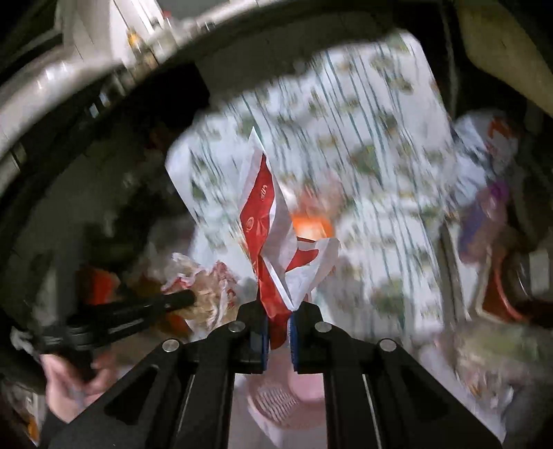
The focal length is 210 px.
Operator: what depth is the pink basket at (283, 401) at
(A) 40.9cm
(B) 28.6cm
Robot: A
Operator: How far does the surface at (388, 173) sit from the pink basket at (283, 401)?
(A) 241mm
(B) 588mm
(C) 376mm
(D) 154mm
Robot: B
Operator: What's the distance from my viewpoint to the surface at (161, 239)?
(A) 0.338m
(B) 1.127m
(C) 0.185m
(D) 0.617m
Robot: D
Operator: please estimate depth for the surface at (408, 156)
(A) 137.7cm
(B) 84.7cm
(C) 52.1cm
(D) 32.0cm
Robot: D
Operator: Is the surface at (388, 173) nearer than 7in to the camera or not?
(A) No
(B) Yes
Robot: A
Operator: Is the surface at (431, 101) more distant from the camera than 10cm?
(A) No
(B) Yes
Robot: B
